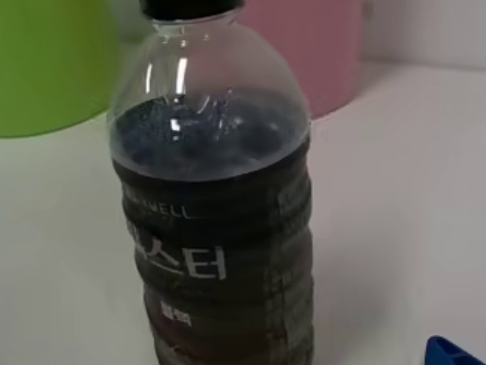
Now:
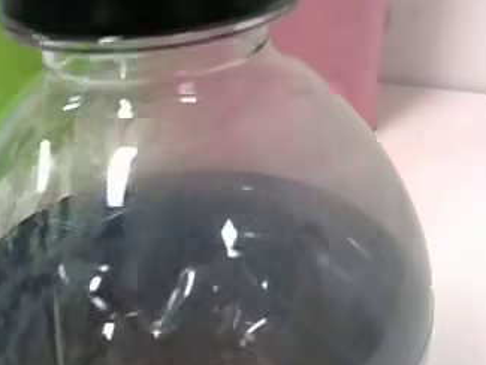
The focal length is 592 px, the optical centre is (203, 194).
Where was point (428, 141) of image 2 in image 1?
[395, 102]
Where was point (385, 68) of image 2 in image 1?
[368, 48]
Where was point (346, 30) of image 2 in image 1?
[328, 17]
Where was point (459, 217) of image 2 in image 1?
[410, 153]
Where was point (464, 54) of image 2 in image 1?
[429, 36]
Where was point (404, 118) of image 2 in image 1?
[380, 87]
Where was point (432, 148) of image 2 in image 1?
[398, 108]
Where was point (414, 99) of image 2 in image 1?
[390, 72]
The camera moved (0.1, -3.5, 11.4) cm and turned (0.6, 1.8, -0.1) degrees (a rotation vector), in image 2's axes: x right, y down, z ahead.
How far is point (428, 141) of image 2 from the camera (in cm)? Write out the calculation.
Same point in image 1: (395, 102)
Lens distortion: small
With the camera's turn undone = (395, 102) rotated by (-0.6, -1.8, 0.1) degrees = (375, 110)
Disparity in x = 375 - 428 = -53 px
Pixels from centre = 375 - 203 = 172 px
Depth = (focal length * move right - pixels from centre * move ahead) / disparity = (592 * 0.1 - 172 * 11.4) / (-53) = (59.2 - 1960.8) / (-53) = -1901.6 / (-53) = 35.9 cm
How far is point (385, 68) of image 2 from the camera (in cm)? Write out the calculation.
Same point in image 1: (368, 48)
Lens distortion: small
With the camera's turn undone = (368, 48) rotated by (-0.6, -1.8, 0.1) degrees = (348, 56)
Disparity in x = 348 - 385 = -37 px
Pixels from centre = 348 - 203 = 145 px
Depth = (focal length * move right - pixels from centre * move ahead) / disparity = (592 * 0.1 - 145 * 11.4) / (-37) = (59.2 - 1653) / (-37) = -1593.8 / (-37) = 43.1 cm
